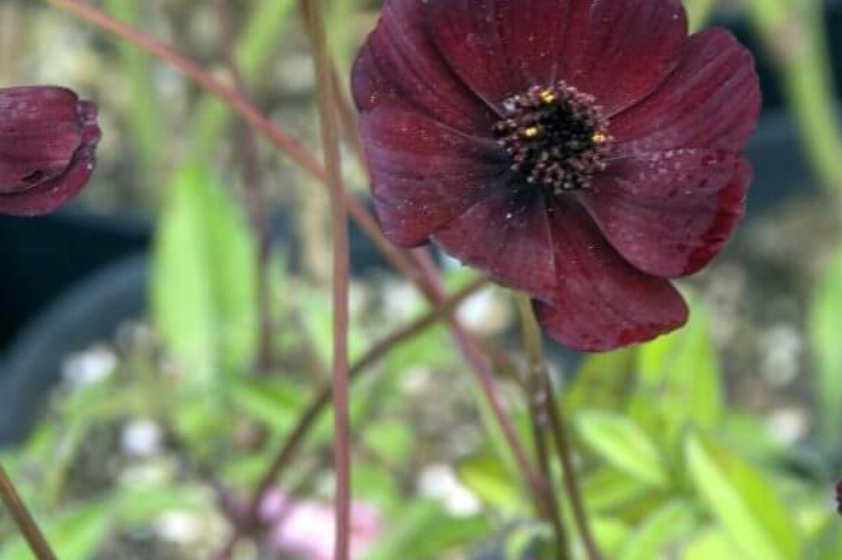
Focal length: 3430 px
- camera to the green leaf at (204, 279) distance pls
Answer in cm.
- Approx. 58.7 cm.
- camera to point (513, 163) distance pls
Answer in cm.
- Approx. 34.5 cm.
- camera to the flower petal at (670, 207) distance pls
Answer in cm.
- Approx. 33.7 cm.
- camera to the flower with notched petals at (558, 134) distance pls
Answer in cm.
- Approx. 34.3 cm.
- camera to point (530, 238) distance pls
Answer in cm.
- Approx. 33.6 cm.
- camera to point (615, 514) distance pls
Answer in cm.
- Approx. 48.3 cm.
